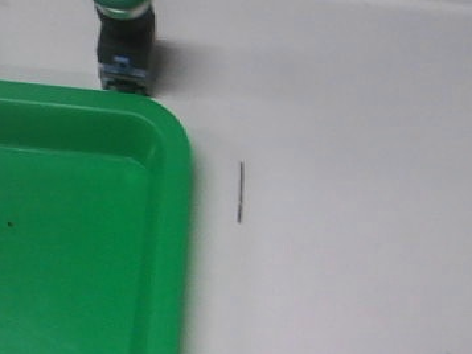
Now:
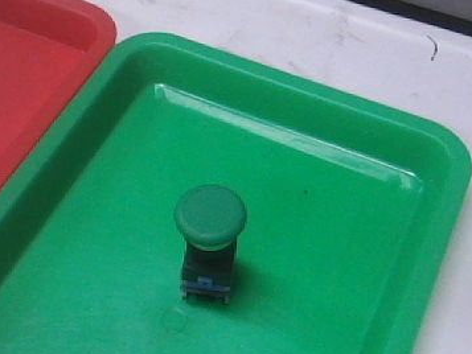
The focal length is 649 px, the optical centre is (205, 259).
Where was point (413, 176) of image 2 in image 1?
[134, 163]
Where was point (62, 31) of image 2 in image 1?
out of view
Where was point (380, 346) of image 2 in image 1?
out of view
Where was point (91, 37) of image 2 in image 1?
out of view
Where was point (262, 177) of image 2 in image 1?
out of view
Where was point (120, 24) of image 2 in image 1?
out of view
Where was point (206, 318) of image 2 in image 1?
out of view
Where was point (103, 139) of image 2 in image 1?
out of view
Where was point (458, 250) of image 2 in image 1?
[204, 240]
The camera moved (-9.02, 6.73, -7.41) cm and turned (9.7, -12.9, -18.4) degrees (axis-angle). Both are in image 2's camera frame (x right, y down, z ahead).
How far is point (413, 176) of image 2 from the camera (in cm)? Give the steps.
In image 1: (134, 163)
Lens distortion: small
Corrected for the turn = (134, 163) rotated by (-9.7, 12.9, 18.4) degrees = (295, 278)
Parallax in x = 295 - 413 = -118 px
Pixels from centre = 295 - 205 = 90 px
Depth = (focal length × move right - pixels from centre × move ahead) / parallax = (649 × (-9.02) - 90 × (-7.41)) / (-118) = (-5853.98 - (-666.9)) / (-118) = -5187.08 / (-118) = 44.0 cm
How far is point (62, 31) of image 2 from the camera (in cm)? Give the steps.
In image 1: out of view, so can't triangulate
Depth ≈ 49.8 cm
